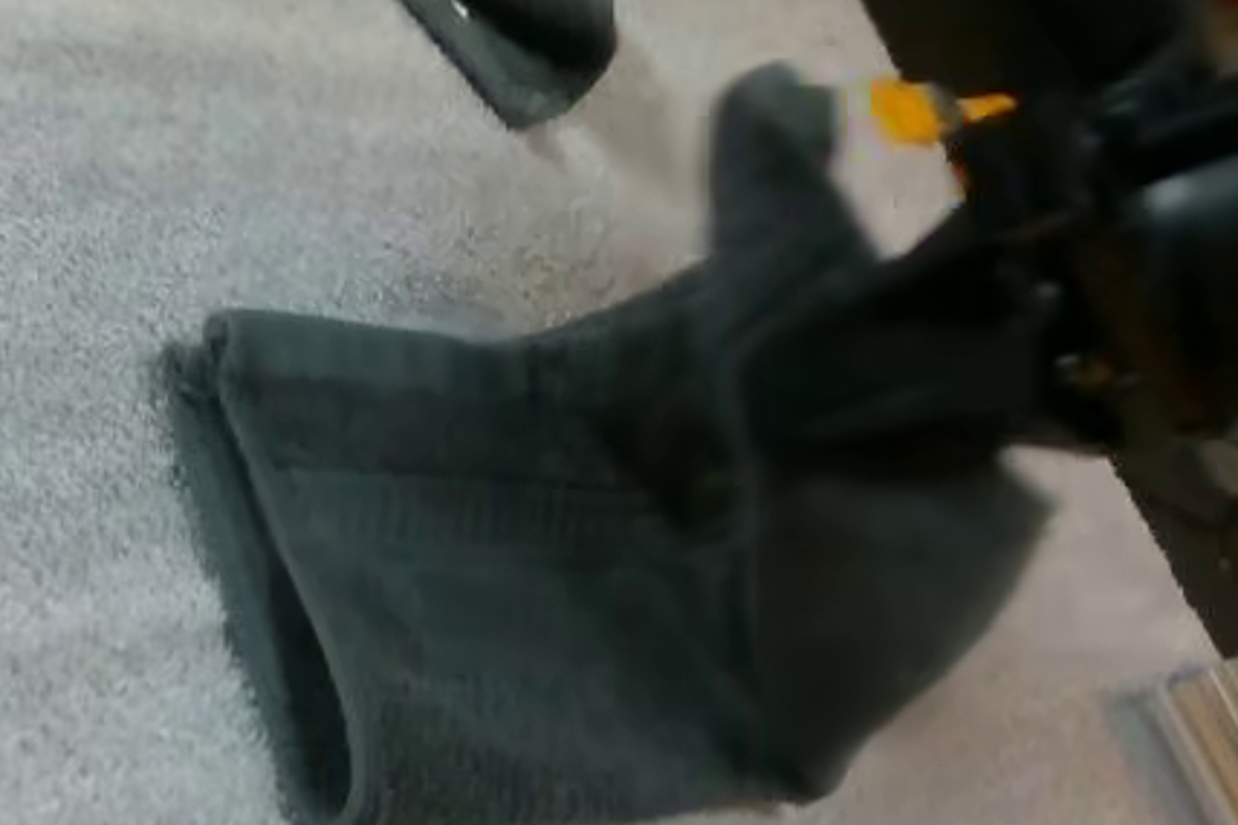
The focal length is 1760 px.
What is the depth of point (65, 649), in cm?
34.3
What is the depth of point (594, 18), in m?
0.513
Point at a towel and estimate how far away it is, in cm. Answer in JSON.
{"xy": [530, 583], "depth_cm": 42.4}
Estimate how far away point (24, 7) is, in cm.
39.2
